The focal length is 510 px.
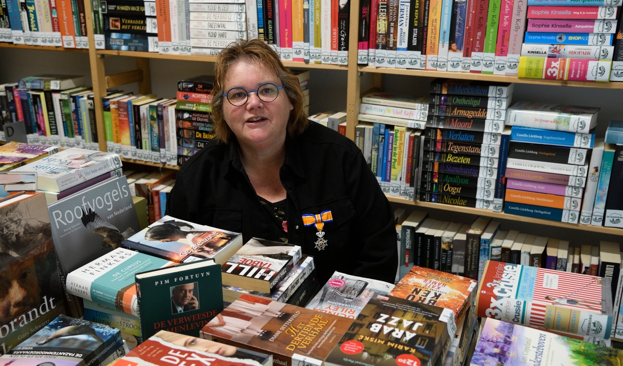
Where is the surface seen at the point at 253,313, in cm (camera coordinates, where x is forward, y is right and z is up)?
(101, -11, -26)

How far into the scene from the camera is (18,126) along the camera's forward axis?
2.34 meters

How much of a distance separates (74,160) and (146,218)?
0.29m

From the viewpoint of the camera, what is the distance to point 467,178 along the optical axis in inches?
87.3

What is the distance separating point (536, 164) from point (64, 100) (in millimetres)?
2471

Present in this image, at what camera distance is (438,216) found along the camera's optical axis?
8.75ft

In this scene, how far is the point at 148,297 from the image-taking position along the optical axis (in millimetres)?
993

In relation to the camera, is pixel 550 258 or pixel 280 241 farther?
pixel 550 258

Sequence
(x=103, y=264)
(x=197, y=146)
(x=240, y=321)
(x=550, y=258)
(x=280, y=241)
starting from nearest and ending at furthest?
(x=240, y=321)
(x=103, y=264)
(x=280, y=241)
(x=550, y=258)
(x=197, y=146)

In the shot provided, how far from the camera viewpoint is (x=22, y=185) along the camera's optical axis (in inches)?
53.7

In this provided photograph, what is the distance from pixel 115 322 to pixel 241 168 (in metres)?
0.71

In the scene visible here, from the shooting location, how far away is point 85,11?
8.73 ft

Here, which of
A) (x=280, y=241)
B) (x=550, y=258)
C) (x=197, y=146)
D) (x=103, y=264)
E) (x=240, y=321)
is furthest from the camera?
(x=197, y=146)

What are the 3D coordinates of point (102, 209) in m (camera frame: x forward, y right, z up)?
(1.40, -0.57, -0.07)

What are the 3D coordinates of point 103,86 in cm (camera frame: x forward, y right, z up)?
(282, -114, 53)

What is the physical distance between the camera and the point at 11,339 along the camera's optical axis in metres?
1.05

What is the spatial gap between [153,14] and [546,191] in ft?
6.50

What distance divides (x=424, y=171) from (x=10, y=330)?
1.70 metres

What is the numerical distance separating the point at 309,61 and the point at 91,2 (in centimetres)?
121

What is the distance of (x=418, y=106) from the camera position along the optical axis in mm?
2230

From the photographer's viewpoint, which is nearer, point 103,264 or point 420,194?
point 103,264

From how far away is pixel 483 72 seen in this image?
6.76 ft

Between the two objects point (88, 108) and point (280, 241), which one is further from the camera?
point (88, 108)
